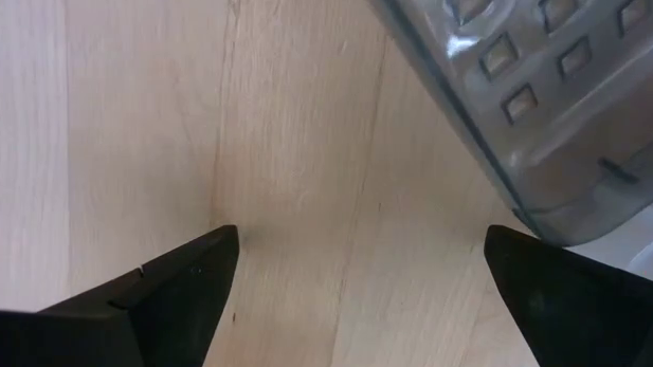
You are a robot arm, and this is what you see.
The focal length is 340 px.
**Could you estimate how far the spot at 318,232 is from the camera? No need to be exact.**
11 centimetres

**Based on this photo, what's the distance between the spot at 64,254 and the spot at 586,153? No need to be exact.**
17 centimetres

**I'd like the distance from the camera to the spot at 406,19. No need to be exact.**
10 centimetres

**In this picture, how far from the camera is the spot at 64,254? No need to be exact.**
12 centimetres

